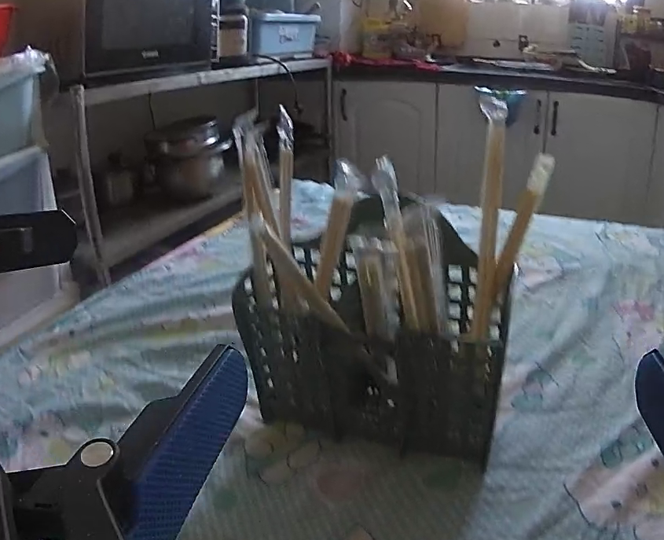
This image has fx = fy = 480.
Q1. Find any worktop. Give the pixel, then the depth in m.
A1. (643,301), 0.44 m

